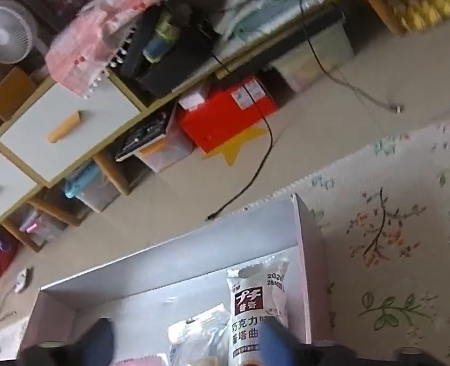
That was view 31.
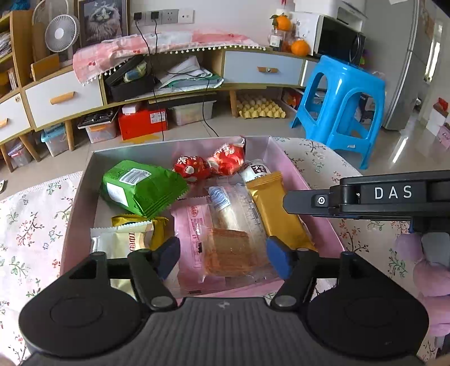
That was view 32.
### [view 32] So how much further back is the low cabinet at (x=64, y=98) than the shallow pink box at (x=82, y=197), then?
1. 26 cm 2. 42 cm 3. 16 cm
2

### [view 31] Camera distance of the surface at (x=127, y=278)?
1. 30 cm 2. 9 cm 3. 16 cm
1

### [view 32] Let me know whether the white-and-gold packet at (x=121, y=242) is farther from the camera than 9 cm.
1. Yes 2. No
1

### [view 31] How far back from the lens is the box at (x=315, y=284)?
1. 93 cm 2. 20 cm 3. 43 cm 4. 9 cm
2

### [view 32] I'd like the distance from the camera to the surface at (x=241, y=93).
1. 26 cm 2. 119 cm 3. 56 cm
2

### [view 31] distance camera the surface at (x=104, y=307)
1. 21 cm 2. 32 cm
2

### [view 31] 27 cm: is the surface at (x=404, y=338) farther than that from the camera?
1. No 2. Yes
1

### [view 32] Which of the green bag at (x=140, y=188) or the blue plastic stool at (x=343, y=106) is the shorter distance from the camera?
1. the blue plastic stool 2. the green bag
2

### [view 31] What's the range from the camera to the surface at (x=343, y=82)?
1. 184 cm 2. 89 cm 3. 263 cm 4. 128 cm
2

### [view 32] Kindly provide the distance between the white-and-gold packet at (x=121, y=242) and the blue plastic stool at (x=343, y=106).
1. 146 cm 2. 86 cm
2

